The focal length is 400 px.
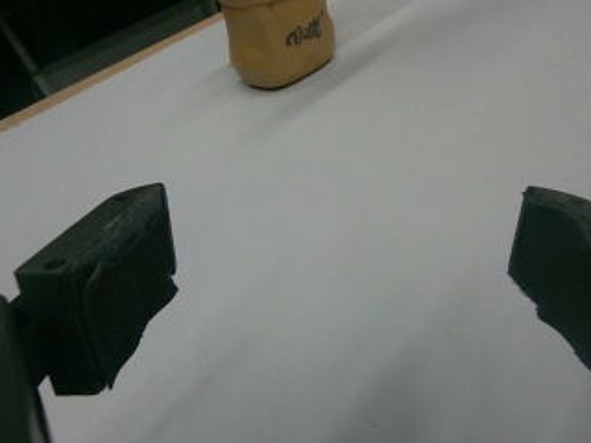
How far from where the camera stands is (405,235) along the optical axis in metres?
0.18

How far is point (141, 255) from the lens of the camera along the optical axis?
8.8 cm

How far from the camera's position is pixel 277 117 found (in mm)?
279

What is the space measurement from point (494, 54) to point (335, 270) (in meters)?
0.21

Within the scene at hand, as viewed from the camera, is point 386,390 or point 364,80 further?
point 364,80

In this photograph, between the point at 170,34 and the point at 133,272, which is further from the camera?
the point at 170,34

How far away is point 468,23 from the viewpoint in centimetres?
32.2

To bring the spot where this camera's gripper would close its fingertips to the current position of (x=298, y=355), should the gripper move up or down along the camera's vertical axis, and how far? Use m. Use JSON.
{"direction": "down", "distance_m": 0.047}

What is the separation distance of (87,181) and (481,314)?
251mm

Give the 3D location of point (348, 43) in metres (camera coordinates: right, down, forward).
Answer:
(0.046, -0.154, 0.344)

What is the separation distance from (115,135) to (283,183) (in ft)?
0.55

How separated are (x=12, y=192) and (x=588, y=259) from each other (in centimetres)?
32.9

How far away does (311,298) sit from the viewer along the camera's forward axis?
0.17 metres

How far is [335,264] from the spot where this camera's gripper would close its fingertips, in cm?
6.6

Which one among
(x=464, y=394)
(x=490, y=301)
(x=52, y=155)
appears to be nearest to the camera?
(x=464, y=394)

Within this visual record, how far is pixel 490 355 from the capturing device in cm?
13.1

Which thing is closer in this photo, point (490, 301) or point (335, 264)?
point (490, 301)

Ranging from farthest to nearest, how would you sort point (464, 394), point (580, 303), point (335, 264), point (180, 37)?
1. point (180, 37)
2. point (335, 264)
3. point (464, 394)
4. point (580, 303)

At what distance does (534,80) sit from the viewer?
0.795ft

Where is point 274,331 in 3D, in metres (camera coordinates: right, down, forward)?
(-0.008, 0.043, 0.158)

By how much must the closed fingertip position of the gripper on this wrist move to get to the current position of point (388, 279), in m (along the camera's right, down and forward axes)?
(0.023, 0.022, 0.052)

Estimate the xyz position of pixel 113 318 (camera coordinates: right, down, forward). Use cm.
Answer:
(-3.5, 1.9, 7.8)

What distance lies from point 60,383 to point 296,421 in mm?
79

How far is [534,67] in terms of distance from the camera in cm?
25.2

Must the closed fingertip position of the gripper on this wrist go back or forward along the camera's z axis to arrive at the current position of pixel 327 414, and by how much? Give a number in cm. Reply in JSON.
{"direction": "forward", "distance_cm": 1.9}

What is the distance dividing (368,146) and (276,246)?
0.280 ft

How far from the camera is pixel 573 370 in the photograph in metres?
0.12
